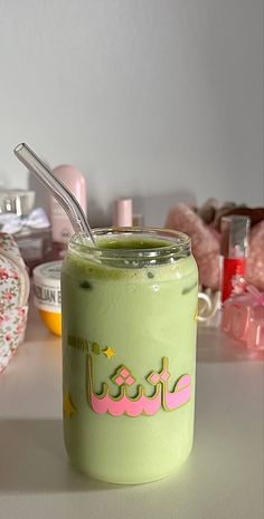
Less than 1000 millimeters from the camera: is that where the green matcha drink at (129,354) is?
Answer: yes
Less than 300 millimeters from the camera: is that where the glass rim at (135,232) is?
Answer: no
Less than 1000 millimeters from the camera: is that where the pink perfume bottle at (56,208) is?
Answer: yes
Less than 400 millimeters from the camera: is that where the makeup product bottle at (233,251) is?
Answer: no
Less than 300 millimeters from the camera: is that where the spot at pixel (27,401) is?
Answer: no
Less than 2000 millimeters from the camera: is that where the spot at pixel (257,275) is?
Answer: yes
